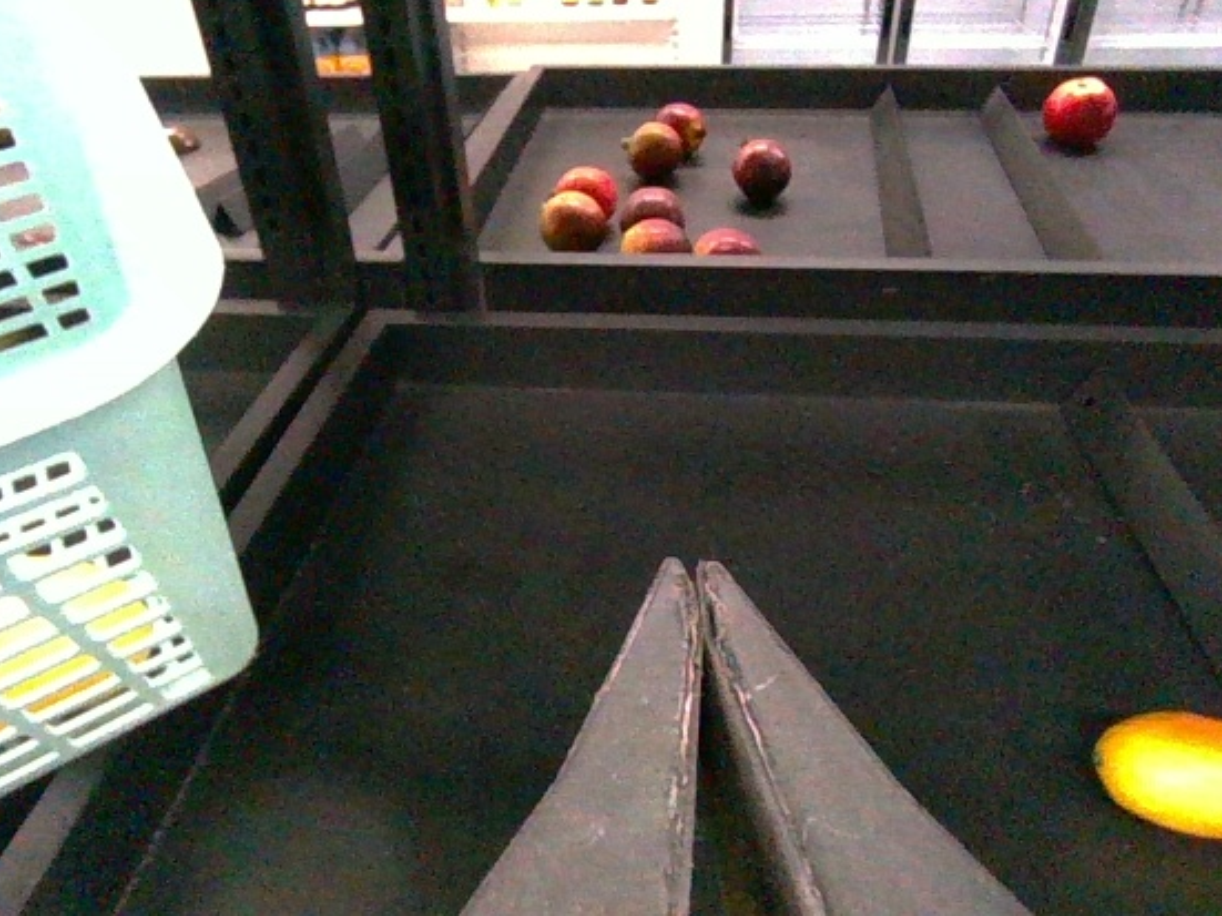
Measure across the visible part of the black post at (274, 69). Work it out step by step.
Physical span ≈ 8.8 cm
Edge pixels: (216, 86), (312, 59)
Apparent span = √((312 - 216)² + (86 - 59)²) = 100 px
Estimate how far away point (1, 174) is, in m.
0.39
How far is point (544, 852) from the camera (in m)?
0.06
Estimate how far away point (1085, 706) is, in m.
0.55
